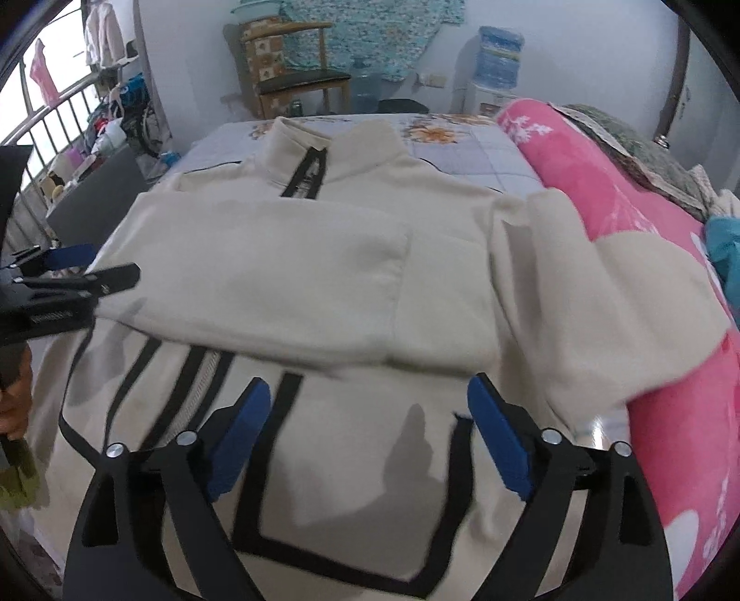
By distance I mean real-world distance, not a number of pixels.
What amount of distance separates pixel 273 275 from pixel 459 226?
16.3 cm

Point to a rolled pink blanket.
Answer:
(601, 175)

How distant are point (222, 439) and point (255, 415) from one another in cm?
2.5

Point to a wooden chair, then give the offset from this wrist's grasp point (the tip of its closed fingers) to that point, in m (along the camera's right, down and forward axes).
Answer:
(296, 78), offset (-0.327, -1.089, 0.848)

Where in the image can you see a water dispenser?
[500, 60]

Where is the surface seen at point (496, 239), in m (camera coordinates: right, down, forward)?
(0.112, -0.056, 0.221)

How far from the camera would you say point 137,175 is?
3.058 ft

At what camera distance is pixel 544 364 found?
0.138 metres

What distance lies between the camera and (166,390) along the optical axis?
0.510 ft

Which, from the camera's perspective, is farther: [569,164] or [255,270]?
[569,164]

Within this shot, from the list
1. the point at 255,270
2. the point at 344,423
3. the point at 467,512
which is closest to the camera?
the point at 467,512

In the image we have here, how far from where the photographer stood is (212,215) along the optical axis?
0.254 meters

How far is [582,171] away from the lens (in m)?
0.276

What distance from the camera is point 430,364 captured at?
0.520ft

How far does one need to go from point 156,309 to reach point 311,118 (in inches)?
18.02

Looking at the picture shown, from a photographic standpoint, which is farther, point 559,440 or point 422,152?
point 422,152

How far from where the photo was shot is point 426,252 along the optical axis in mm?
198

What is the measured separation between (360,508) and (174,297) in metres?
0.192

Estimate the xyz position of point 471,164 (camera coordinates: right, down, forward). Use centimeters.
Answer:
(13.4, -18.0, 31.5)

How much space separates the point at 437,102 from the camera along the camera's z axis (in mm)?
1429
